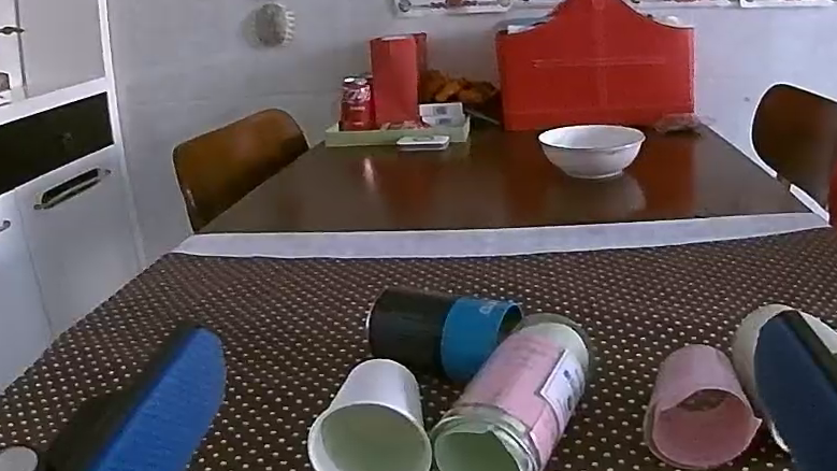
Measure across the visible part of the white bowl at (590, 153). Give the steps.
Real span ≈ 14.7 cm
Edge pixels: (544, 152), (638, 152)
Span in the image = 638 - 544 = 94 px
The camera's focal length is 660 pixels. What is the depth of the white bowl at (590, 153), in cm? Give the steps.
Distance = focal length · real span / span in the image = 660 · 14.7 / 94 = 103.2 cm
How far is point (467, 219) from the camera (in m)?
0.861
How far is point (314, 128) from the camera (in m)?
1.626
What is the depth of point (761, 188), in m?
0.908
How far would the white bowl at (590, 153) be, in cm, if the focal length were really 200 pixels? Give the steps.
Distance = focal length · real span / span in the image = 200 · 14.7 / 94 = 31.3 cm
